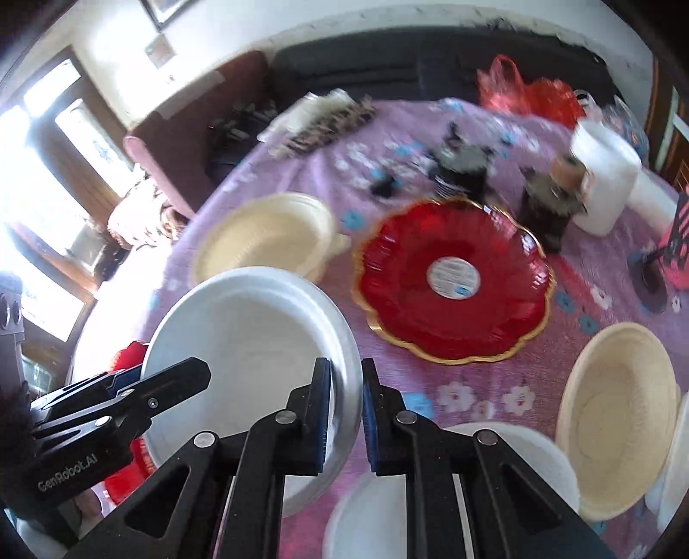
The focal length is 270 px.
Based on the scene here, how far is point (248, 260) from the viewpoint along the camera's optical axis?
0.941ft

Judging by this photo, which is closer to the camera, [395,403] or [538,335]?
[395,403]

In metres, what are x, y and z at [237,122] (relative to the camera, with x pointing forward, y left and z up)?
(1.022, 0.503, 0.856)

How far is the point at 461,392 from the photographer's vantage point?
172mm

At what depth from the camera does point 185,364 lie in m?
0.116

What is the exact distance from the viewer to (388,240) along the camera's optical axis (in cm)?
23.3

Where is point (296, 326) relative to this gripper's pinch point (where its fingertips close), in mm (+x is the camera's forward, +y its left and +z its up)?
(16, 26, 20)

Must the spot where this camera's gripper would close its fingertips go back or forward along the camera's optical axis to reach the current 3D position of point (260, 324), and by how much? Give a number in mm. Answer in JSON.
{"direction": "forward", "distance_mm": 23}

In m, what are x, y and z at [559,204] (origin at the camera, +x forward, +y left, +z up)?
(0.162, -0.193, 0.081)

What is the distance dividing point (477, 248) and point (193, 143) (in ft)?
4.313

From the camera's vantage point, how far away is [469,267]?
215mm

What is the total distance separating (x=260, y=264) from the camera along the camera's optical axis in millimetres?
285

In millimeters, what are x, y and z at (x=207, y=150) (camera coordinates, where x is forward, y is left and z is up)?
(1057, 666, 736)

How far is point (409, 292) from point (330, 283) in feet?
0.243

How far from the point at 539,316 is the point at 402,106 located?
435 millimetres

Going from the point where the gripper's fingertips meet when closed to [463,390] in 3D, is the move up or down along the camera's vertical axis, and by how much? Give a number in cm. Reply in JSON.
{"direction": "down", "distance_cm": 3.3}

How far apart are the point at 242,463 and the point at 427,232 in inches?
9.43

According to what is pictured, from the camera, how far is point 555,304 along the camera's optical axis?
0.175 metres

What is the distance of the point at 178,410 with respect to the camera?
135 millimetres

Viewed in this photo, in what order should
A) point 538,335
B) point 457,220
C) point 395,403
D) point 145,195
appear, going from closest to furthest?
point 395,403
point 538,335
point 457,220
point 145,195

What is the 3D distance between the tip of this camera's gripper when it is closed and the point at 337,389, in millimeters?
23

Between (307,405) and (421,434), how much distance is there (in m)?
0.040

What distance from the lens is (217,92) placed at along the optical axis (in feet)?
3.086

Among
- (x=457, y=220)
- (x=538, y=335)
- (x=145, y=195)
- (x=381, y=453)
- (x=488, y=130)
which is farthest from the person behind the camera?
(x=145, y=195)

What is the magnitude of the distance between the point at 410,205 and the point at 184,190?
125.0cm

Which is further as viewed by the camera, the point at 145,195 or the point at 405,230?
the point at 145,195

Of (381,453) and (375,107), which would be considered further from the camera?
(375,107)
